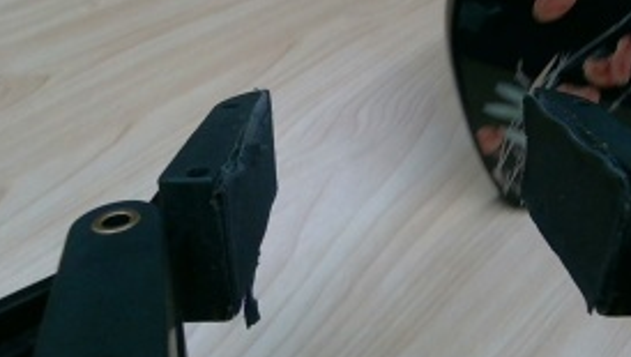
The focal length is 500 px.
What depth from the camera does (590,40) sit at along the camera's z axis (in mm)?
183

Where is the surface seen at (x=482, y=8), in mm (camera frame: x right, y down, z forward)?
(63, -64, 179)

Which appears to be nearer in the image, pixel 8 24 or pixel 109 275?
pixel 109 275

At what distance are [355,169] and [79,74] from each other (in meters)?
0.170

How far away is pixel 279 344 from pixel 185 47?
0.191 metres

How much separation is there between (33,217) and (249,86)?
0.414ft

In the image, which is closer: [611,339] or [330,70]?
[611,339]

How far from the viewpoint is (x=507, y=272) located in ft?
0.751

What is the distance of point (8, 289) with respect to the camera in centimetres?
22.5

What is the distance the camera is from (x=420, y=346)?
0.690 ft

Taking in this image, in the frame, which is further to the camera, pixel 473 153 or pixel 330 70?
pixel 330 70

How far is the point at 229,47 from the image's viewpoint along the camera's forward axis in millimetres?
313

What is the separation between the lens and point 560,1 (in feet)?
0.574

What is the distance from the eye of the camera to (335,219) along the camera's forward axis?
0.801 ft

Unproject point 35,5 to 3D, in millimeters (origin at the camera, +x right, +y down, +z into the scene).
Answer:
(-179, -112, 332)

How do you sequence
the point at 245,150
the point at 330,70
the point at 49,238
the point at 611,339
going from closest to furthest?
the point at 245,150 → the point at 611,339 → the point at 49,238 → the point at 330,70

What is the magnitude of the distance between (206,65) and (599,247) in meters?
0.263

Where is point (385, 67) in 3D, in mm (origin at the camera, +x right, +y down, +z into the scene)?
(44, -69, 305)

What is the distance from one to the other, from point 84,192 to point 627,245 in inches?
9.41

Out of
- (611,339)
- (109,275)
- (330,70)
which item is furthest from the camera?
(330,70)

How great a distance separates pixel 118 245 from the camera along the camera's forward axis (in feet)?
0.237

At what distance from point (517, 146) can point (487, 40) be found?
0.057m

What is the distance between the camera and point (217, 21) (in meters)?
0.327
